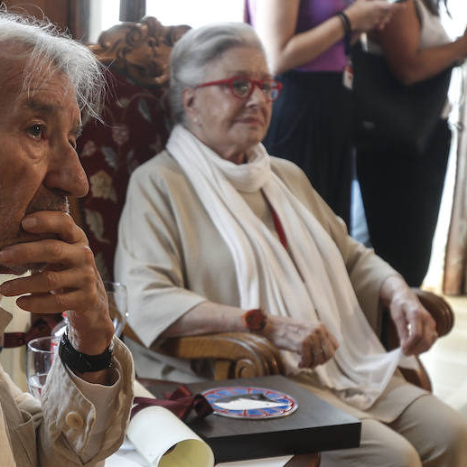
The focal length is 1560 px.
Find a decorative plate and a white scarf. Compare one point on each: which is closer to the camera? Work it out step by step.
Decorative plate: pixel (250, 401), depth ≈ 222.1 cm
White scarf: pixel (291, 268), depth ≈ 269.2 cm
Compare the depths: 222.1 < 269.2
Closer: decorative plate
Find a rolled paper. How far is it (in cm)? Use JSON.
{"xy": [169, 444], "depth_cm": 198.4}
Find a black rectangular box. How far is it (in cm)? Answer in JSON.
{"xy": [275, 430], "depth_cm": 210.7}
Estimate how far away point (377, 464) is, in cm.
235.9
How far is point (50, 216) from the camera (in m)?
1.64
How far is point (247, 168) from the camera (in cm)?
272.0
